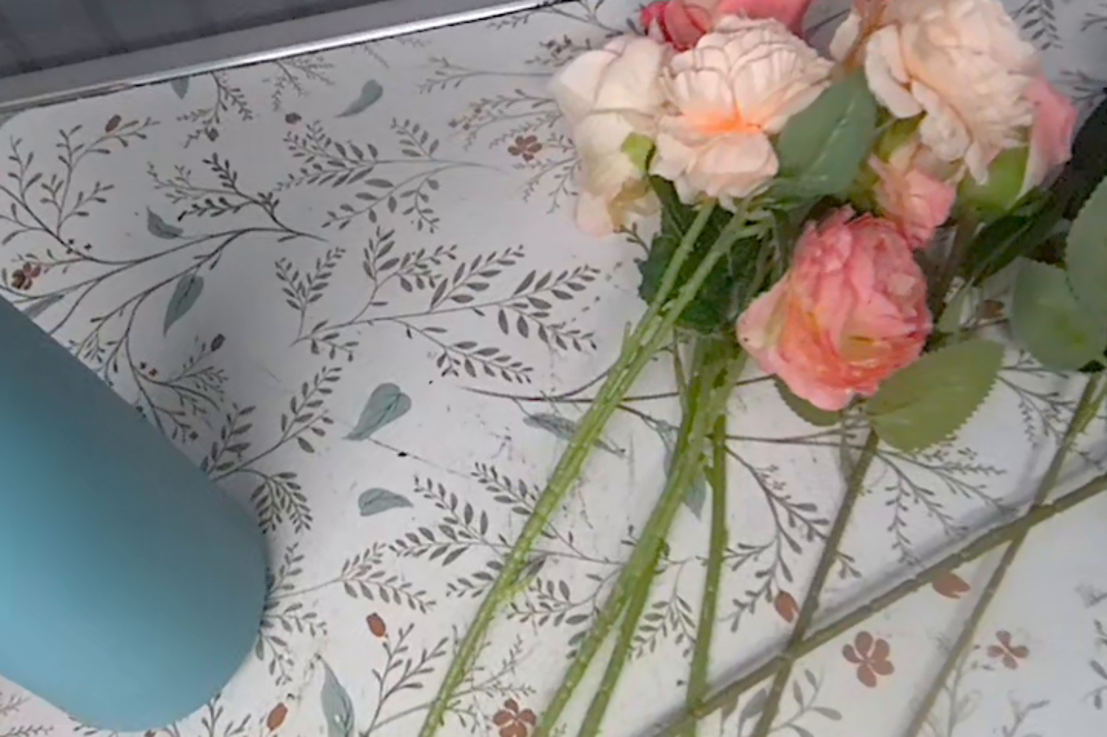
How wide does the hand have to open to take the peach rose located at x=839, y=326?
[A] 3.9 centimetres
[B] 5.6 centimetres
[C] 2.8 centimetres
B
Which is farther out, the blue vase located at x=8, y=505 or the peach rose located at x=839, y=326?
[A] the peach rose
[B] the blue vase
A
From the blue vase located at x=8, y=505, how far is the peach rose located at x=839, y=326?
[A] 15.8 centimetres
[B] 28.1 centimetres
B
